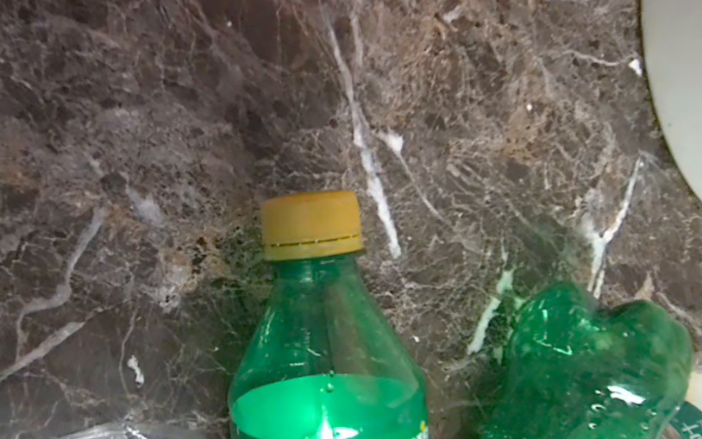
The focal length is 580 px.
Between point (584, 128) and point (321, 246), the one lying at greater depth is point (584, 128).
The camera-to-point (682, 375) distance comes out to 8.9 inches.
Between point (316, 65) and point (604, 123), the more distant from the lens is point (604, 123).
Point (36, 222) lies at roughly 6.5 inches from the camera.
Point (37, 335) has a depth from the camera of 6.5 inches.
